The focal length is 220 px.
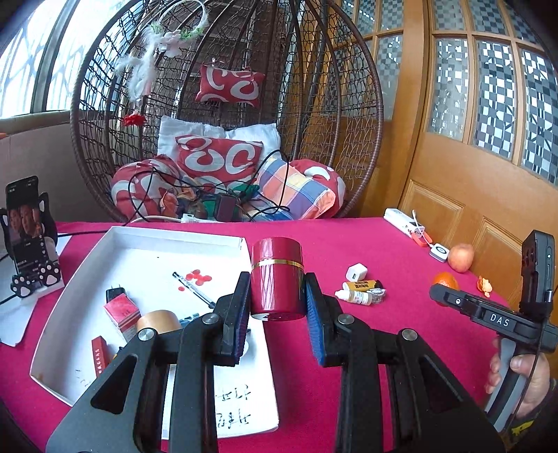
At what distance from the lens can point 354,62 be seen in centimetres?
62.3

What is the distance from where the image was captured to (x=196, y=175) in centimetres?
75.5

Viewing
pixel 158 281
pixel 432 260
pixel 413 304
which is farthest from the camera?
pixel 432 260

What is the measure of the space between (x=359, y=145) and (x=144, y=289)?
0.781 metres

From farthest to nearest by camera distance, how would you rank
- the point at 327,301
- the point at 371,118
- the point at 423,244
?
the point at 371,118 > the point at 423,244 > the point at 327,301

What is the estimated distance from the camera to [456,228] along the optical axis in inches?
19.90

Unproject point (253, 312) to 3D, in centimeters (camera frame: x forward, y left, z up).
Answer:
(9.9, 1.1, -4.1)

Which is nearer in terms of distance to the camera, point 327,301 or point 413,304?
point 327,301

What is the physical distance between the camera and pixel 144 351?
5.4cm

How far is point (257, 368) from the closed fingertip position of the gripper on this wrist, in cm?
13.1

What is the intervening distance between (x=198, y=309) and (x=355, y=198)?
1.857 feet

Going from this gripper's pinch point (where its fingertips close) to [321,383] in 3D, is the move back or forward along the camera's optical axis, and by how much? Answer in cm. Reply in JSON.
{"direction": "forward", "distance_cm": 6.0}

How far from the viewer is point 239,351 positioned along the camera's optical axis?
6.7 cm

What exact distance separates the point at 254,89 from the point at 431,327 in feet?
3.479

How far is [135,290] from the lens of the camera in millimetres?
248

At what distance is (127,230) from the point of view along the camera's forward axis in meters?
0.311

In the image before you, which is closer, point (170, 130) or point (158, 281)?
point (158, 281)

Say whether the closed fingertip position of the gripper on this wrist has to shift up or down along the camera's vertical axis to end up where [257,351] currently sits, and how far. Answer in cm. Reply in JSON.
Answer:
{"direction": "down", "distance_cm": 9.7}

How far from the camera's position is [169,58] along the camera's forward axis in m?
0.595

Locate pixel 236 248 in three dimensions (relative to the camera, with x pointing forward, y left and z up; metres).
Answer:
(0.369, 0.069, -0.035)

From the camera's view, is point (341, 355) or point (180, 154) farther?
point (180, 154)

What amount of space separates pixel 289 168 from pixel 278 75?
584 mm

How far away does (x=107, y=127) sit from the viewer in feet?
1.497

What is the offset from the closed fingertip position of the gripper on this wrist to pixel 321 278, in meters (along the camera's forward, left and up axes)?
(0.237, -0.080, -0.053)

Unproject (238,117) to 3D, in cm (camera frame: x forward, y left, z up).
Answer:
(97.7, 19.5, 56.0)

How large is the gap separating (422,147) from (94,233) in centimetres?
98.7

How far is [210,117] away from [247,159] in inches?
12.99
